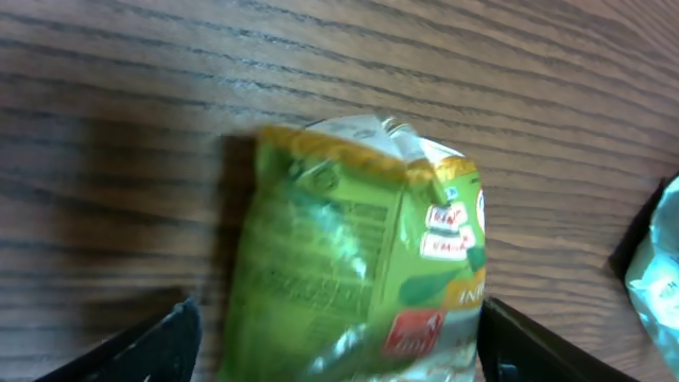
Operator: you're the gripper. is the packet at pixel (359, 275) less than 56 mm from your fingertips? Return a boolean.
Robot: True
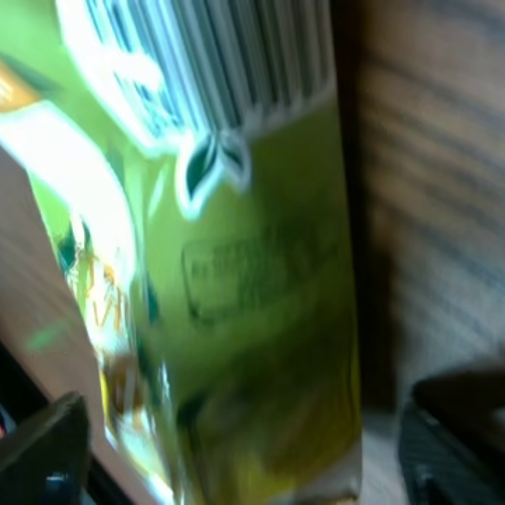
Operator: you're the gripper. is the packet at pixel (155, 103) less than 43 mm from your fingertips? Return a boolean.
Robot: False
